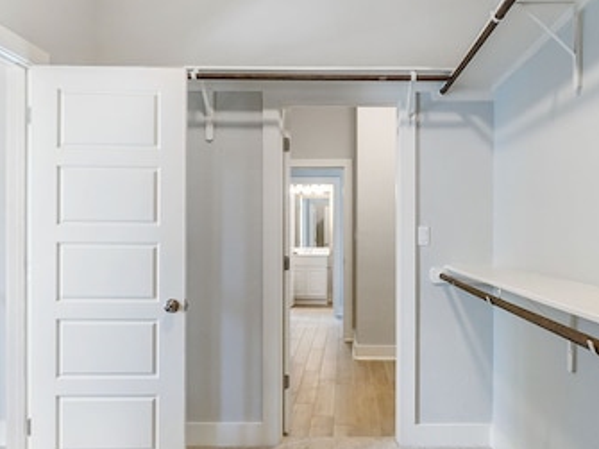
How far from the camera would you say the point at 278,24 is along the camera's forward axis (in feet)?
9.42

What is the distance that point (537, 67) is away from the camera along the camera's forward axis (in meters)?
2.10

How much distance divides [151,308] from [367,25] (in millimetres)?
1909

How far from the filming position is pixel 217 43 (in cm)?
291

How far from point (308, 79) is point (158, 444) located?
192 cm

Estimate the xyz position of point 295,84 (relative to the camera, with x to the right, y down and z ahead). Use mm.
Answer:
(-6, -763, 2754)

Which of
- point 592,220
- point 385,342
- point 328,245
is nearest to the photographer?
point 592,220

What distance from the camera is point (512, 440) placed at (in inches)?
96.6

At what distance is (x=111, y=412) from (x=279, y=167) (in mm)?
1504

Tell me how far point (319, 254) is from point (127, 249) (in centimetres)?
665

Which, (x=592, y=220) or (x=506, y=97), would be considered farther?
(x=506, y=97)

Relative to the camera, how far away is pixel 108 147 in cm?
244

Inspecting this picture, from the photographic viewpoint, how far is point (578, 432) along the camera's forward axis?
174cm

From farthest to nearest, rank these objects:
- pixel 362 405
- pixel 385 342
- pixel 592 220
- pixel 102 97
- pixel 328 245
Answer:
pixel 328 245 → pixel 385 342 → pixel 362 405 → pixel 102 97 → pixel 592 220

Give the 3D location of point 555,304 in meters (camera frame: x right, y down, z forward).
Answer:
(0.67, 0.21, 1.24)

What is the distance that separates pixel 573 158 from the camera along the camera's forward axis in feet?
5.81

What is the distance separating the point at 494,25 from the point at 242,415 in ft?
7.90

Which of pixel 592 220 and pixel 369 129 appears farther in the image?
pixel 369 129

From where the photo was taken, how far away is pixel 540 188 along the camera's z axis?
6.86ft

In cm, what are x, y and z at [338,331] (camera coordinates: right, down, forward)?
(54, 138, 644)

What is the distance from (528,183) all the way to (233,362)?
1885mm

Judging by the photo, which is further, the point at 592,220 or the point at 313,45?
the point at 313,45

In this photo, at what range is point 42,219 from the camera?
2.47 metres
